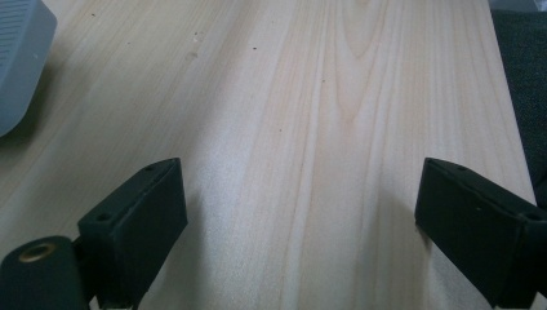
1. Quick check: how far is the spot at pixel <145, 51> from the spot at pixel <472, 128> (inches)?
Approx. 6.3in.
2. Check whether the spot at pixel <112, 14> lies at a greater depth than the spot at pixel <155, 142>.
Yes.
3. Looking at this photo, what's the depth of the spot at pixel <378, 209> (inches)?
Approx. 4.1in.
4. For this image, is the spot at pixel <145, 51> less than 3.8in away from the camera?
No.
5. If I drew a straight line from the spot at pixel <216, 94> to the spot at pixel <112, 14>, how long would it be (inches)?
Approx. 3.3in.
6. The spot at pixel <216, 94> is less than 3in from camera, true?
No.
